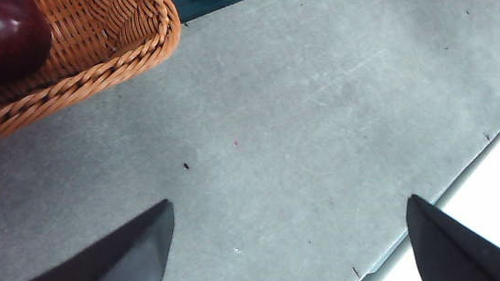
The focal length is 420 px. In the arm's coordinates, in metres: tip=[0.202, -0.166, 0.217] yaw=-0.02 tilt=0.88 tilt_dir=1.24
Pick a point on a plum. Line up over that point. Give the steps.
Plum: pixel (13, 27)
Where the gripper would land: (194, 273)
Error right in the image ≈ -0.125 m
Error up in the image ≈ 0.120 m
Image right, in the arm's axes = (cos(yaw), sin(yaw)) = (cos(-0.02), sin(-0.02)) = (1.000, -0.020)
Image up, in the arm's axes = (-sin(yaw), cos(yaw)) = (0.020, 1.000)
Move = error right · image right + error up · image up = -0.125 · (1.000, -0.020) + 0.120 · (0.020, 1.000) = (-0.123, 0.122) m
New position = tip + move = (0.202, -0.166) + (-0.123, 0.122) = (0.079, -0.044) m
Distance to move = √((-0.123)² + 0.122²) = 0.173 m
Lined up to begin with (within 0.02 m)? 0.173 ≥ 0.02, so no
